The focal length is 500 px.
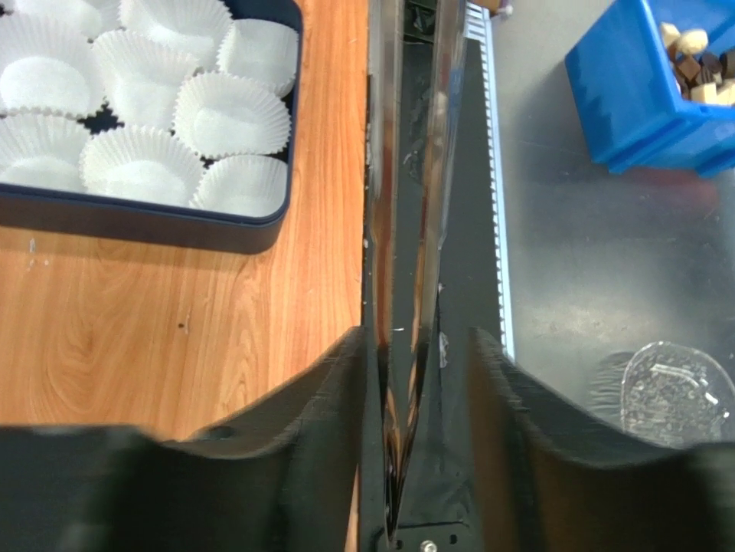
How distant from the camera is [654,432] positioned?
1.365 feet

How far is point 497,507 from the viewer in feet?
0.283

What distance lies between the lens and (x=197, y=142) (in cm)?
35.0

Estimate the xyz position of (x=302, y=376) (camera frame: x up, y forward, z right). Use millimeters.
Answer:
(-21, 105, -13)

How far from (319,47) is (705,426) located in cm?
49.4

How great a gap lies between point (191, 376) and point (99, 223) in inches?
4.28

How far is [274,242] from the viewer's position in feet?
1.217

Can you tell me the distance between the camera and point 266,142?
0.368 meters

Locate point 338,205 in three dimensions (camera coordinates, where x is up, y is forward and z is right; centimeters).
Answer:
(5.5, 39.8, -2.1)

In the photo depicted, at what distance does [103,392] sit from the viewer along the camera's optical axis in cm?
31.6

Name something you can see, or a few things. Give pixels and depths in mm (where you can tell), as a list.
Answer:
- strip (384, 230)
- navy tray (96, 212): 303 mm

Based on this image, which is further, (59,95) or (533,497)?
(59,95)

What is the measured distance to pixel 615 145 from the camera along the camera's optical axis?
1.506 ft

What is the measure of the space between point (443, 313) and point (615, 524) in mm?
353

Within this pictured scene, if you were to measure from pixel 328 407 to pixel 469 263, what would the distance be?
34.0cm

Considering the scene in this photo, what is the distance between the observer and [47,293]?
324 mm

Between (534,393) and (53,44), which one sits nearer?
(534,393)

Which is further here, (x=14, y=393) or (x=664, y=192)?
(x=664, y=192)
